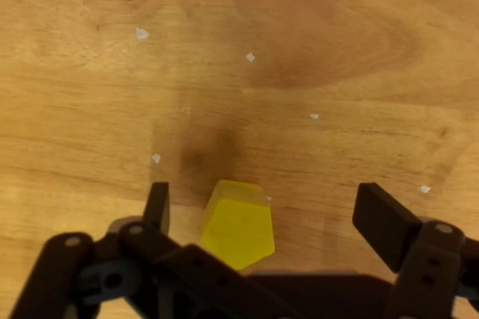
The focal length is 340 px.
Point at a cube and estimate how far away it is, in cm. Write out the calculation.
Position in the image: (239, 232)
Edges: (204, 221), (272, 230)
Span in pixels = sqrt((272 - 204)^2 + (230 - 221)^2) = 69 px
Physical span: about 3.6 cm
Distance = focal length * physical span / span in pixels = 340 * 3.6 / 69 = 17.7 cm
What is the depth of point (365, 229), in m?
0.151
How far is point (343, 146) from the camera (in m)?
0.206
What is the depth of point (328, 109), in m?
0.201
